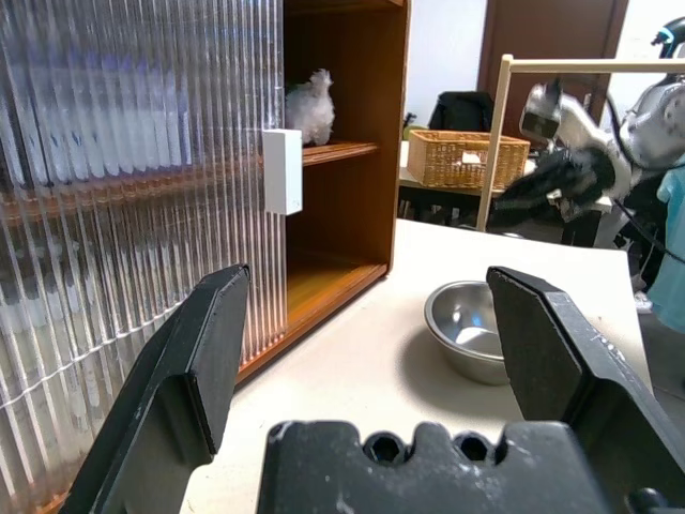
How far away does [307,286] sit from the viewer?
1.518 feet

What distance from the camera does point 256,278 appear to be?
1.060 feet

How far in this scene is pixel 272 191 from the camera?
30.8cm

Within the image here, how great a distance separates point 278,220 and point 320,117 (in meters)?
0.14

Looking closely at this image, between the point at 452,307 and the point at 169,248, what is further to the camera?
the point at 452,307

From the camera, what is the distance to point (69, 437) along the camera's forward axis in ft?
0.71

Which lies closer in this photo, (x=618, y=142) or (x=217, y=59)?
(x=217, y=59)

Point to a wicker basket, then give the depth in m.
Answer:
[466,160], 1.076 m

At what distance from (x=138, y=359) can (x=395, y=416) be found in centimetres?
25.2

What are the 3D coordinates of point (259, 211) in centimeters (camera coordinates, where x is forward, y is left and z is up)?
(31.2, 6.1, 3.4)

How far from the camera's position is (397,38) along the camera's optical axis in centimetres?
43.9

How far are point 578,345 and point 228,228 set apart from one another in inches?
9.80

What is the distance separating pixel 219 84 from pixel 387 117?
24.8cm

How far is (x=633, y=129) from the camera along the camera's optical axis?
1.311 feet

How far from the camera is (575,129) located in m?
0.41

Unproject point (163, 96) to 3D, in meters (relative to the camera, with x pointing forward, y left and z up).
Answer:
(0.229, 0.098, 0.089)

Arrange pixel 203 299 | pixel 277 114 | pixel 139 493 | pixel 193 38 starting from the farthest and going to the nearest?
1. pixel 277 114
2. pixel 193 38
3. pixel 203 299
4. pixel 139 493

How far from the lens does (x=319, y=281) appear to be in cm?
48.0
